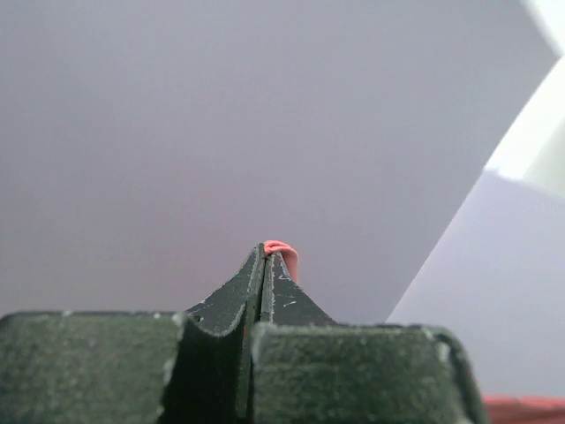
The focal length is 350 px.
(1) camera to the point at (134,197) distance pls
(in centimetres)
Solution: 58.6 centimetres
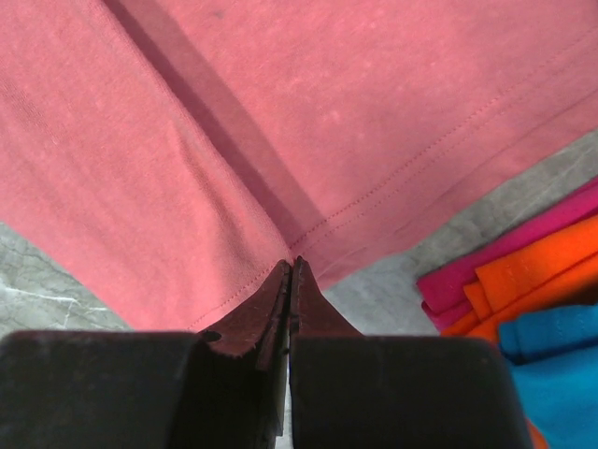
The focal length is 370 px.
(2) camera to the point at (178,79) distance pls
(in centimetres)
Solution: 13.1 centimetres
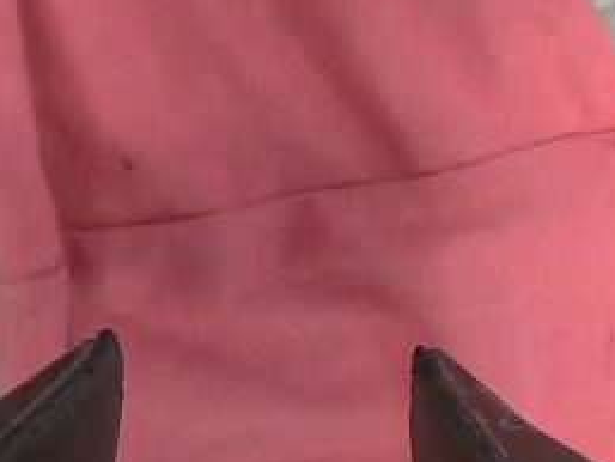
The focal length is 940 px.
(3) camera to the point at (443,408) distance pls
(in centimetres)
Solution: 12.0 centimetres
